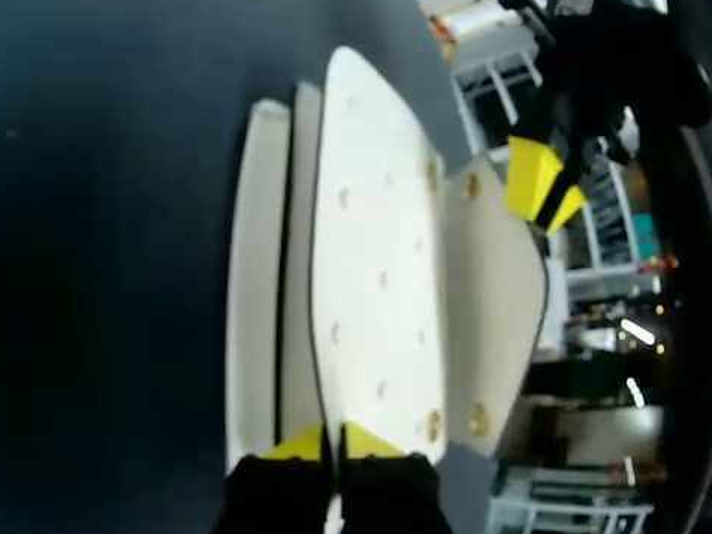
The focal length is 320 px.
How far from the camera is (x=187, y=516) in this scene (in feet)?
0.29

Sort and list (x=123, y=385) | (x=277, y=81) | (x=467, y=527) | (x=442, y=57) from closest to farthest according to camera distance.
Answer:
(x=123, y=385), (x=277, y=81), (x=467, y=527), (x=442, y=57)

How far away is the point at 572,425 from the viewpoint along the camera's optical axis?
11.403 feet

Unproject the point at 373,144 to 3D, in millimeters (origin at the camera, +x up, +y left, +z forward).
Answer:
(60, -9, 148)

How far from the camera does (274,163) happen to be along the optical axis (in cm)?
15.4

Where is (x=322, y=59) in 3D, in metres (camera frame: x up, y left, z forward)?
(0.168, 0.023, 0.216)

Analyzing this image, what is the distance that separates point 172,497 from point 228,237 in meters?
0.12

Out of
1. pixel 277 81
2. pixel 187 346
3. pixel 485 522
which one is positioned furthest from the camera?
pixel 485 522

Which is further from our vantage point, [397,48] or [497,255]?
[397,48]

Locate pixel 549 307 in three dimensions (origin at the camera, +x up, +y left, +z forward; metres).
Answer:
(-0.177, -1.002, 1.417)

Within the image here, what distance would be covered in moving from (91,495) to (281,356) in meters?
0.10

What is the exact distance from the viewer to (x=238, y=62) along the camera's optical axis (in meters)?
0.15

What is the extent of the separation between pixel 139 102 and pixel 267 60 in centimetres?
9.6

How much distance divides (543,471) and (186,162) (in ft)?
12.00

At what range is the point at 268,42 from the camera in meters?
0.17

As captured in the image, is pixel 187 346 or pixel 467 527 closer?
pixel 187 346

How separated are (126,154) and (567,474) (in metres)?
3.64

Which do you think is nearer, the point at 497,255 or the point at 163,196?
the point at 163,196

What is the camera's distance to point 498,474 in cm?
267.7

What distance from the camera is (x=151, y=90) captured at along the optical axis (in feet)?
0.36

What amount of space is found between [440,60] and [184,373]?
0.64m

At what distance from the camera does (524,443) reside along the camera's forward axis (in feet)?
11.41

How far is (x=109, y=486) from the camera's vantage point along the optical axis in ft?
0.23
